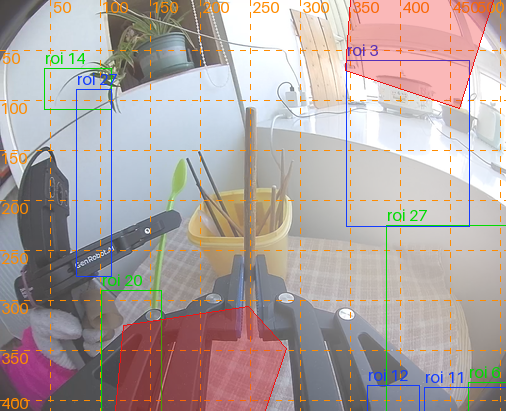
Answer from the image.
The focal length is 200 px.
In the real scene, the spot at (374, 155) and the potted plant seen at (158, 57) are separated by 20.6 inches, point to point.
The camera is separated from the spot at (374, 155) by 11.0 inches.
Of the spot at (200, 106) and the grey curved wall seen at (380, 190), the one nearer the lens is the grey curved wall seen at (380, 190).
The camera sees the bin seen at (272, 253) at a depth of 9.7 inches.
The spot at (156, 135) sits 16.2 inches from the camera.
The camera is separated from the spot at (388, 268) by 11.0 inches.
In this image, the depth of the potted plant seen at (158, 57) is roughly 12.8 inches.
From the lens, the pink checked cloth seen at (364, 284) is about 10.7 inches away.
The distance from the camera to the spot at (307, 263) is 13.4 inches.
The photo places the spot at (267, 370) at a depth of 7.8 inches.
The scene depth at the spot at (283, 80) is 21.2 inches.
